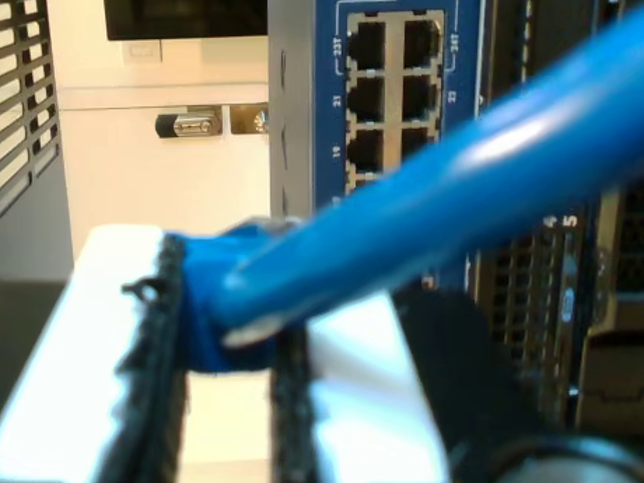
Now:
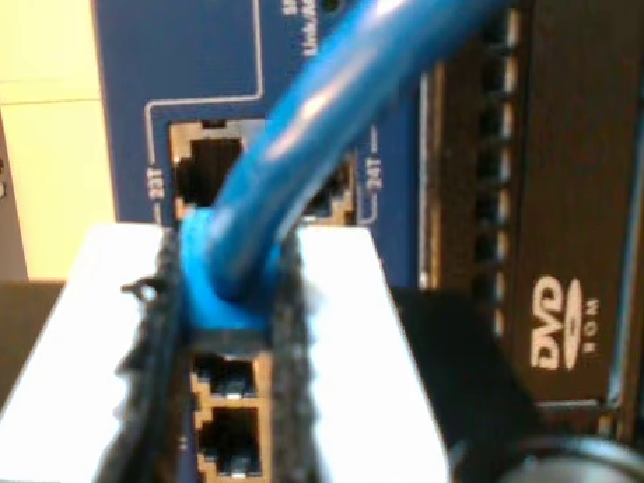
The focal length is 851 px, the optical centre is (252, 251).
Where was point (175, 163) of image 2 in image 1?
[348, 35]
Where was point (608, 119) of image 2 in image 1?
[577, 8]
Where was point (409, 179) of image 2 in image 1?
[473, 46]
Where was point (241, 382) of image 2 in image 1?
[371, 167]
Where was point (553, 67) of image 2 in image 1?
out of view
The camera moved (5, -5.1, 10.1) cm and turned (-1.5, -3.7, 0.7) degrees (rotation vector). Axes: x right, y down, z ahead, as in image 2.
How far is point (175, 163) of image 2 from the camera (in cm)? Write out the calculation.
Match in image 1: (348, 35)
Lens distortion: small
Corrected for the turn = (348, 35) rotated by (1.5, 3.7, -0.7) degrees = (402, 7)
Parallax in x = 402 - 175 = 227 px
Pixels from centre = 402 - 252 = 150 px
Depth = (focal length * move right - pixels from centre * move ahead) / parallax = (851 * 5 - 150 * 10.1) / 227 = (4255 - 1515) / 227 = 2740 / 227 = 12.1 cm
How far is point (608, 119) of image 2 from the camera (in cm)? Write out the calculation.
Match in image 1: (577, 8)
Lens distortion: small
Corrected for the turn = (577, 8) rotated by (1.5, 3.7, -0.7) degrees = (641, -28)
Parallax in y = -28 - 119 = -147 px
Pixels from centre = -28 - 251 = -279 px
Depth = (focal length * move down - pixels from centre * move ahead) / parallax = (851 * (-5.1) - (-279) * 10.1) / (-147) = (-4340.1 - (-2817.9)) / (-147) = -1522.2 / (-147) = 10.4 cm
